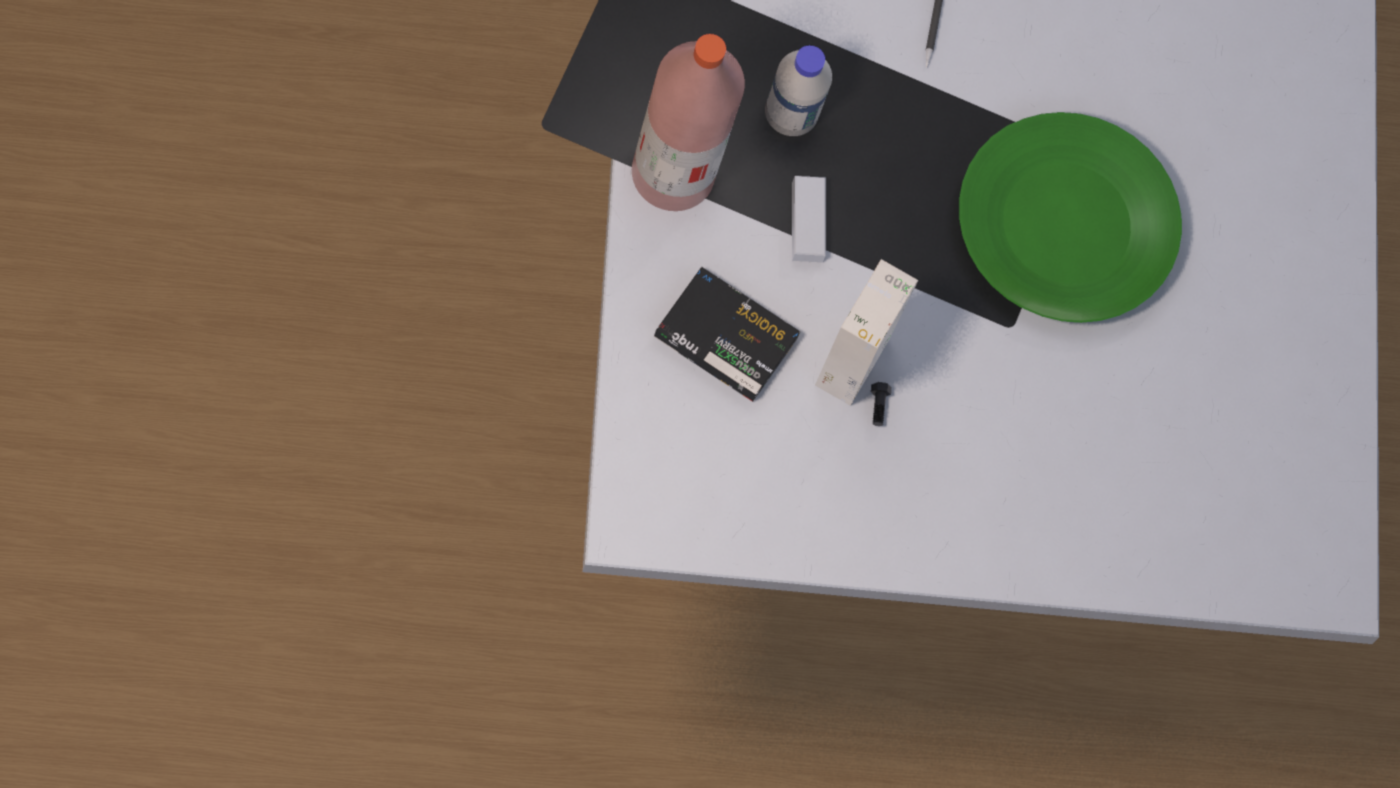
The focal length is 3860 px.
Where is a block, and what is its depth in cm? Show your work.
Pixel: (808, 219)
Opposite edges: (808, 177), (808, 261)
Size in the image = 261 - 177 = 84 px
True size ≈ 9.2 cm
Distance from the camera = focal length · true size / size in the image = 3860 · 9.2 / 84 = 422.8 cm
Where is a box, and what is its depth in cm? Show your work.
Pixel: (727, 334)
Opposite edges: (677, 301), (776, 366)
Size in the image = √((776 - 677)² + (366 - 301)²) = 118 px
True size ≈ 12.3 cm
Distance from the camera = focal length · true size / size in the image = 3860 · 12.3 / 118 = 402.4 cm
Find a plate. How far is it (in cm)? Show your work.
Pixel: (1070, 217)
Opposite edges: (974, 157), (1166, 277)
Size in the image = √((1166 - 974)² + (277 - 157)²) = 226 px
True size ≈ 23.9 cm
Distance from the camera = focal length · true size / size in the image = 3860 · 23.9 / 226 = 408.2 cm
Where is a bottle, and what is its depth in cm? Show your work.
Pixel: (687, 124)
Opposite edges: (647, 110), (729, 133)
Size in the image = √((729 - 647)² + (133 - 110)²) = 85 px
True size ≈ 8.5 cm
Distance from the camera = focal length · true size / size in the image = 3860 · 8.5 / 85 = 386.0 cm
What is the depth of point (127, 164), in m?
4.943
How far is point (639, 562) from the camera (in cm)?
390.4
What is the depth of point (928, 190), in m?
4.083
